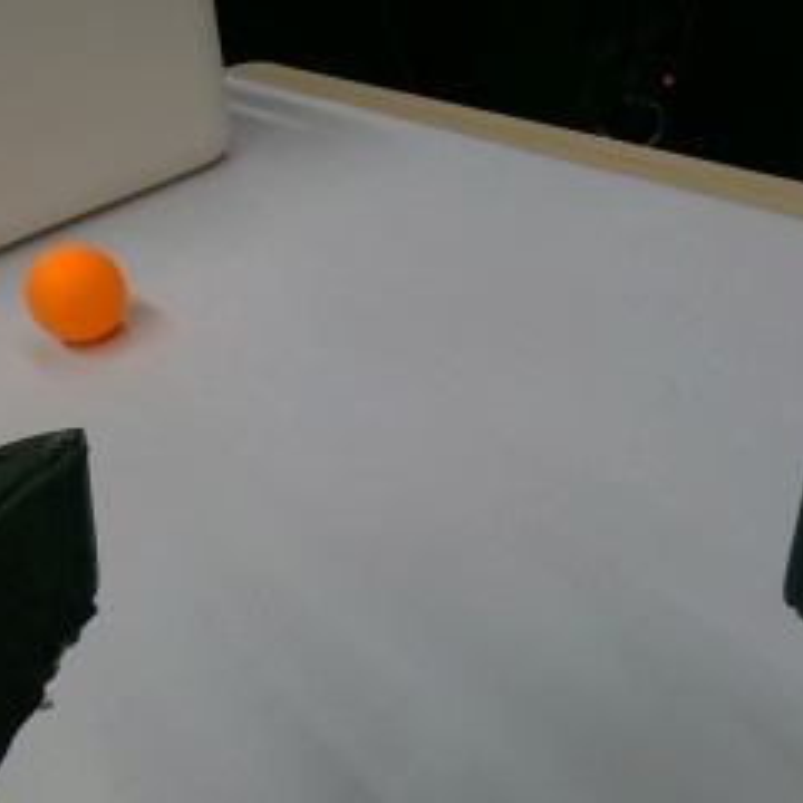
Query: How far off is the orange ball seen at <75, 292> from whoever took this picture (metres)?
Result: Approximately 0.291 m.
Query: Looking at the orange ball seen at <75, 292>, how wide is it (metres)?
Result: 0.042 m, roughly.
